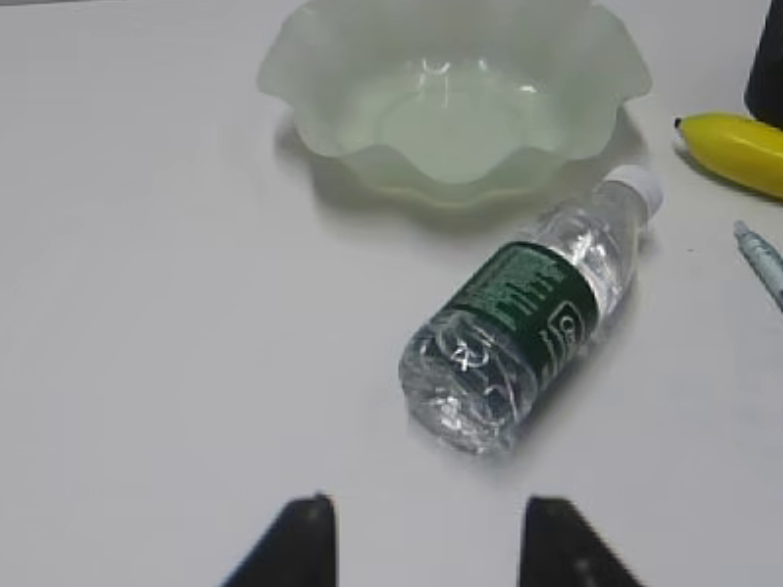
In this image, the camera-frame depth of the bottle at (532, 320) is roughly 41 cm.
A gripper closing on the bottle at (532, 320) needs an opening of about 6 cm.
